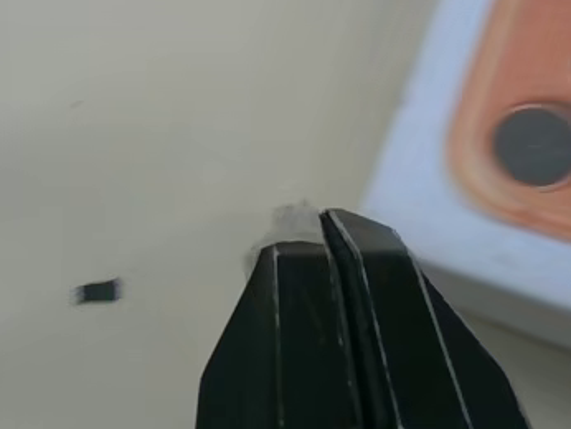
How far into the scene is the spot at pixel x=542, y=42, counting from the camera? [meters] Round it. It's about 0.11 meters away.
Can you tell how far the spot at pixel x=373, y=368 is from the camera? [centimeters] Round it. The spot at pixel x=373, y=368 sits about 6 centimeters away.
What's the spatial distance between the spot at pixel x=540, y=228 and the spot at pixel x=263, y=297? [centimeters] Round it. About 5 centimeters apart.
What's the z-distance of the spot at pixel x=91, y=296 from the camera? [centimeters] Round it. Roughly 14 centimeters.
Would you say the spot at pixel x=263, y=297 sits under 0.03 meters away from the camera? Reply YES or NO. NO.
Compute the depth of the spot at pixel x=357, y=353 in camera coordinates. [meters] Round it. Maybe 0.07 meters.
